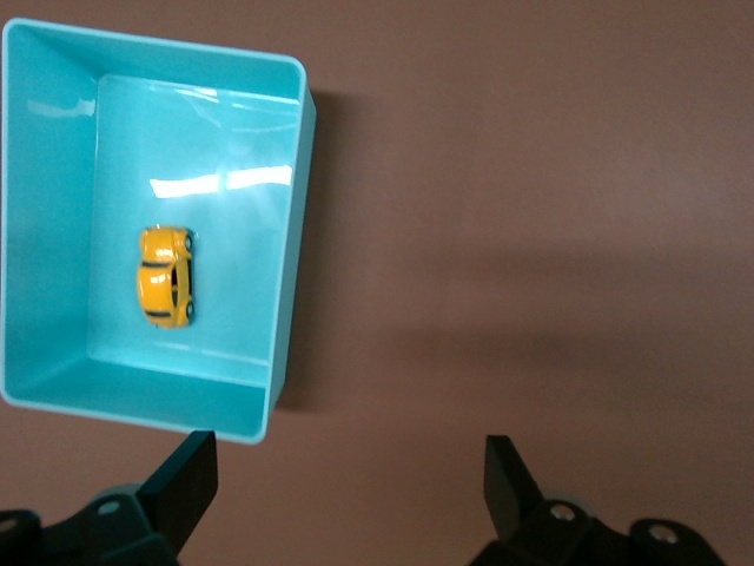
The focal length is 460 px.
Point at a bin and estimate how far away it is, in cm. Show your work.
Location: (48, 142)
Opposite edges: (118, 419), (163, 40)
Size in pixels = √((163 - 118)² + (419 - 40)²) = 382 px
Real size ≈ 32.4 cm
Distance from the camera = focal length · real size / size in pixels = 460 · 32.4 / 382 = 39.0 cm
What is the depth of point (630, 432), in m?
0.490
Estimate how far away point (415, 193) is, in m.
0.461
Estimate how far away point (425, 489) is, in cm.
51.0
